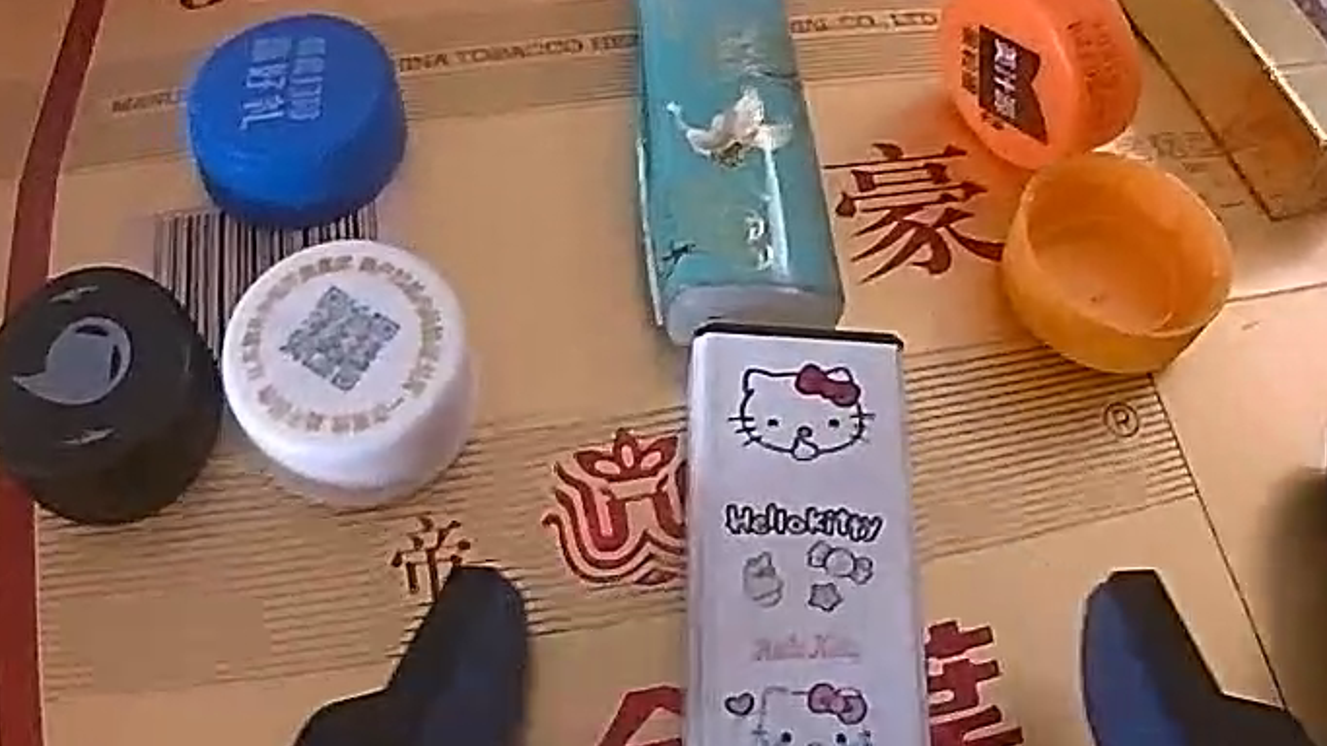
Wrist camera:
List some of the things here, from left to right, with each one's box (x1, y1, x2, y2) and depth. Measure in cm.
blue bottle cap: [185, 16, 406, 227]; 14.4 cm
white bottle cap: [221, 241, 476, 505]; 12.5 cm
orange bottle cap: [1001, 153, 1232, 375]; 15.9 cm

